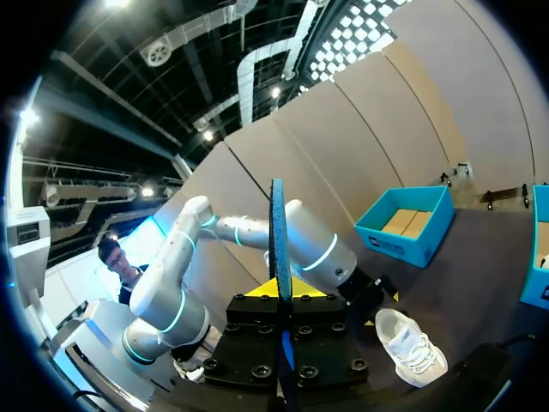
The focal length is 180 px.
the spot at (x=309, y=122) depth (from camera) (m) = 1.80
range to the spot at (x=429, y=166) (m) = 1.71
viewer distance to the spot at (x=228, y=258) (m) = 2.00
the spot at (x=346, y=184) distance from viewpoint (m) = 1.98
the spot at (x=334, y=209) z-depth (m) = 2.01
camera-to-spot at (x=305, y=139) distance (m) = 1.86
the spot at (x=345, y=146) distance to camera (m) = 1.85
